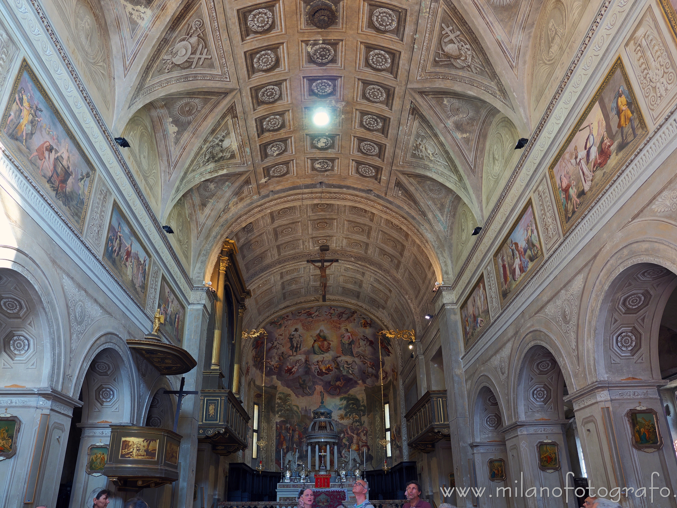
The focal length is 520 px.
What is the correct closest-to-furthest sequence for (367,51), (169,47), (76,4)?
(76,4)
(169,47)
(367,51)

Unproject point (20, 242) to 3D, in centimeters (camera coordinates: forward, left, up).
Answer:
(772, 475, 17)

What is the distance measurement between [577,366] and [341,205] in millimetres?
14451

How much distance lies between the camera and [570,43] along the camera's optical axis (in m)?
10.1

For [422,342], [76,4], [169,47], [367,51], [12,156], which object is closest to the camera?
[12,156]

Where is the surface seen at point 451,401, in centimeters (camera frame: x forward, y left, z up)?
(1773, -384, -501)

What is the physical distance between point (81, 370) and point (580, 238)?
31.0 ft

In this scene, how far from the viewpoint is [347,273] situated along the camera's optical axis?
1096 inches

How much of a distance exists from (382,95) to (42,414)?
1263 centimetres

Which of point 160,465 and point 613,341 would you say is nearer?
point 613,341

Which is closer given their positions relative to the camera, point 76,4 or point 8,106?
point 8,106

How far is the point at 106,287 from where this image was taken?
11098 mm

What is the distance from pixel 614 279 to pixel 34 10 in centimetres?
1015

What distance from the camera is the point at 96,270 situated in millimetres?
10653

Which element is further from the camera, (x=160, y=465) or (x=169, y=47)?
(x=169, y=47)

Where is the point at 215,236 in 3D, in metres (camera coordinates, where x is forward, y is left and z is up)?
(19.47, 4.63, 0.64)

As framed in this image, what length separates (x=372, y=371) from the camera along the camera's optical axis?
107ft

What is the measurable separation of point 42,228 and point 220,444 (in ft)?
42.4

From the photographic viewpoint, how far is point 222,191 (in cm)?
1911

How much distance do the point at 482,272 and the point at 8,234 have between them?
39.8 ft

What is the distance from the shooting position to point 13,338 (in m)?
8.46

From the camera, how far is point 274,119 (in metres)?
17.5

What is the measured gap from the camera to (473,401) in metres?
16.2
